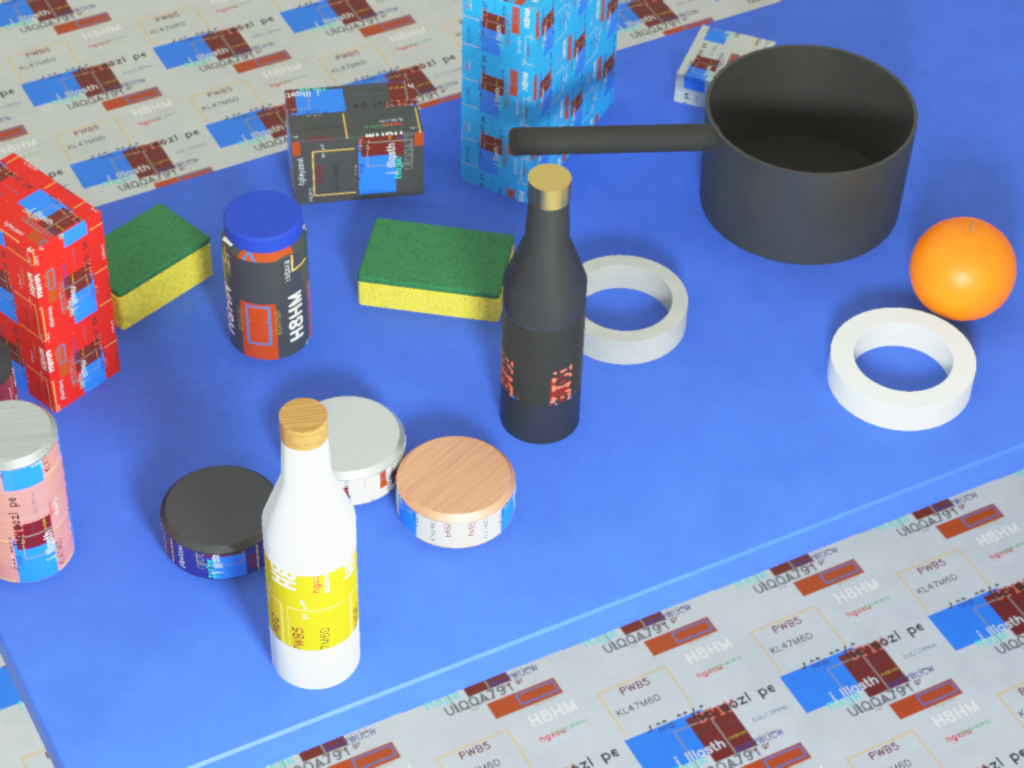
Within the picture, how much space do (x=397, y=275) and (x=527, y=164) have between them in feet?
0.529

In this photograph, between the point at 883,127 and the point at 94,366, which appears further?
the point at 883,127

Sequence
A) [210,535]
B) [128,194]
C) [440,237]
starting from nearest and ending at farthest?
[210,535] → [440,237] → [128,194]

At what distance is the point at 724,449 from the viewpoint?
182.2 cm

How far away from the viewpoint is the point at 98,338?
1.827 m

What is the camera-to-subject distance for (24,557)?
1690mm

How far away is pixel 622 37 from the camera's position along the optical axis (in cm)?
320.3

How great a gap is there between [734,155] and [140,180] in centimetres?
122.0

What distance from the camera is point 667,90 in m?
2.131

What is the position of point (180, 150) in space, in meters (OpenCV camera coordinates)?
(-0.407, -0.287, 3.017)

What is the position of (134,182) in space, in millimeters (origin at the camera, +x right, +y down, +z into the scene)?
(-457, -244, 2971)

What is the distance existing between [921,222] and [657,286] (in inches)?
9.55

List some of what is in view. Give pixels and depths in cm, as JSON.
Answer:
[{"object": "pot", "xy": [787, 130], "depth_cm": 208.0}]

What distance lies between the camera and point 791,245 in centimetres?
195.8

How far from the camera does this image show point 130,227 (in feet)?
6.314

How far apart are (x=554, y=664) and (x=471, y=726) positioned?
0.373 ft

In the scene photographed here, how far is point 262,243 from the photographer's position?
1792 millimetres

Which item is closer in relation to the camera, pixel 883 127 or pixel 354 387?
pixel 354 387
